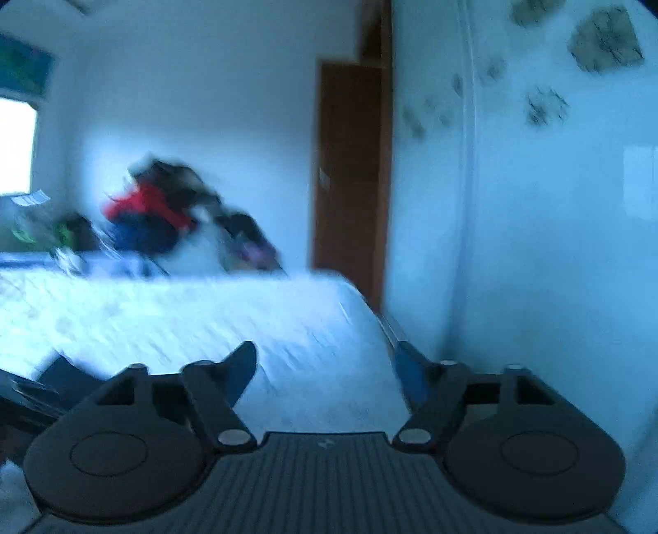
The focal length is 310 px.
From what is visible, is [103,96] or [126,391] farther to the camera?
[103,96]

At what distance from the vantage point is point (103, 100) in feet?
6.64

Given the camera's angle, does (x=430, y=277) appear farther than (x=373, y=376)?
Yes

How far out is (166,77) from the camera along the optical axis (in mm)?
2063

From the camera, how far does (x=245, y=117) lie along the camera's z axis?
7.413 feet

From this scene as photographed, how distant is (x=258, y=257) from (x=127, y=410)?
2.33m

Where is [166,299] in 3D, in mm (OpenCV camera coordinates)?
(-432, 52, 740)

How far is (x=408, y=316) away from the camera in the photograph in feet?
4.12

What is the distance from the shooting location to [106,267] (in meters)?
1.07

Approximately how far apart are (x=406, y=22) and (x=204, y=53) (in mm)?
1972

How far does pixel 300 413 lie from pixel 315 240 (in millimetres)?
2204

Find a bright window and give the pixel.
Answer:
(15, 148)

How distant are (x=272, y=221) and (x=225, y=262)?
1.936ft

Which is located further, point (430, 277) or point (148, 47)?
point (148, 47)

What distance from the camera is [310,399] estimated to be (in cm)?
39.4

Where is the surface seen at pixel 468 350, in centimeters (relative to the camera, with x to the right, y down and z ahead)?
(40.5, 20.4, 81.5)

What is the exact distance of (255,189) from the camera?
2.42 meters

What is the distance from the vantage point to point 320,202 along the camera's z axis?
7.984 ft
